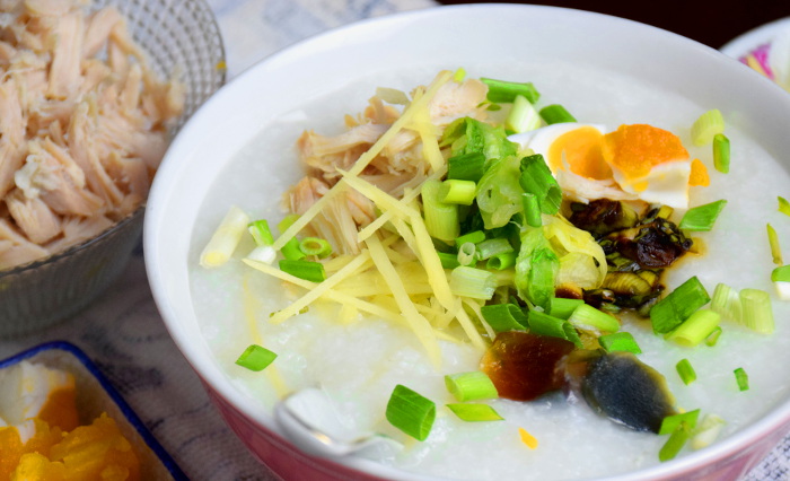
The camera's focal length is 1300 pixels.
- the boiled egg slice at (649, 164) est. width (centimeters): 2.8
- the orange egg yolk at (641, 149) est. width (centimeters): 1.5
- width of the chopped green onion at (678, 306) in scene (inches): 0.3
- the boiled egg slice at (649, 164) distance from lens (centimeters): 36.6
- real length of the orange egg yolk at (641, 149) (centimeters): 2.3
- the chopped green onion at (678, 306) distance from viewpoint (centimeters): 34.0
